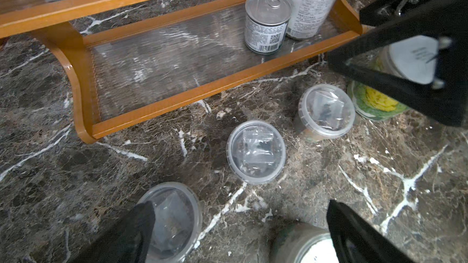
Operator: What's the straight-line gap from fingertip to the jar at [407, 60]?
A: 683 millimetres B: 1108 millimetres C: 260 millimetres D: 421 millimetres
Robot: C
Operator: How far must I push the gripper forward so the fingertips line up with the labelled can at [268, 5]?
A: 413 millimetres B: 260 millimetres
Robot: B
Operator: The labelled can at [268, 5] is the target. How far do I shift sideways and vertically to align?
A: right by 43 millimetres, up by 96 millimetres B: left by 43 millimetres, up by 96 millimetres C: right by 43 millimetres, down by 96 millimetres D: left by 43 millimetres, down by 96 millimetres
Robot: A
